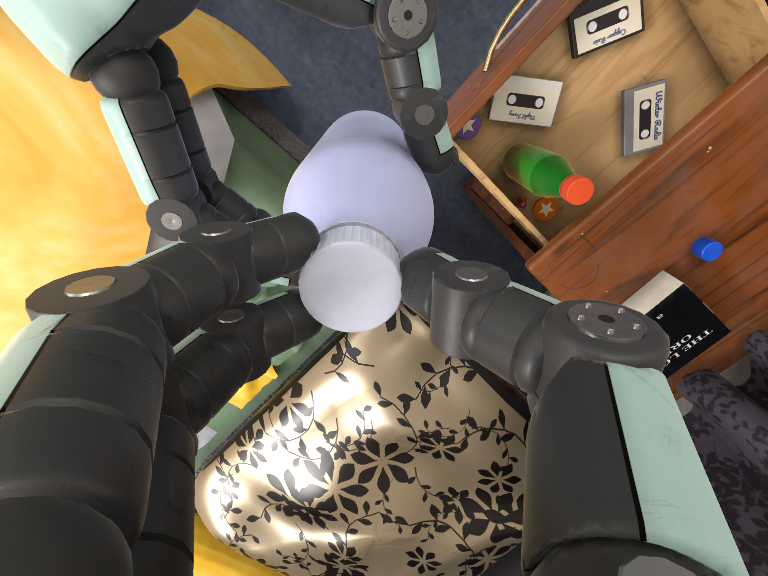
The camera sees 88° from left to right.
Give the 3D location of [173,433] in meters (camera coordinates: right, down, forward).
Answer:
(-0.049, 0.034, 0.093)

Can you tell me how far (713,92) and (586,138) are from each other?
7.69 inches

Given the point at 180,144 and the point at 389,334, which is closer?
the point at 180,144

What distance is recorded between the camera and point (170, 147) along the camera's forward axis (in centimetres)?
17.5

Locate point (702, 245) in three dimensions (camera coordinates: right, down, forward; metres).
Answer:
(0.427, -0.057, 0.534)

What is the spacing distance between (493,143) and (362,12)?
522 mm

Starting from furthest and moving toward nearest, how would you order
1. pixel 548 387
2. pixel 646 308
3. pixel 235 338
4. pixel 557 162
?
pixel 646 308
pixel 557 162
pixel 235 338
pixel 548 387

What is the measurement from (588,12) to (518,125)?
0.536 feet

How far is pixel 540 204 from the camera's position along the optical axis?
2.233 feet

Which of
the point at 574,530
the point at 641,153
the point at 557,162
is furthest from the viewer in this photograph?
the point at 641,153

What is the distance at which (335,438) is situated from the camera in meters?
0.609

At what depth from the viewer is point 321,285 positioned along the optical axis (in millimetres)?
142

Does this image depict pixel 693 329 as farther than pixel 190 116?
Yes

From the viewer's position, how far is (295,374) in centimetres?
66.2

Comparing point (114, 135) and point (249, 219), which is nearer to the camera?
point (114, 135)

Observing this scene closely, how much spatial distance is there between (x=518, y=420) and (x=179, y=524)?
57.7cm

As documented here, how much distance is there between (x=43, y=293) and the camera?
0.275ft

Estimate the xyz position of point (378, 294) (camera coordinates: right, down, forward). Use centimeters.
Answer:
(-0.2, 0.2, 14.4)

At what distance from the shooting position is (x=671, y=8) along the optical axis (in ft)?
1.852

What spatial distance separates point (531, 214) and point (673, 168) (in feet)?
0.727

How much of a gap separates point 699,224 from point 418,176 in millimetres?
535

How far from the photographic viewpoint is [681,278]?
574 mm

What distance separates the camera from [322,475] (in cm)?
61.6
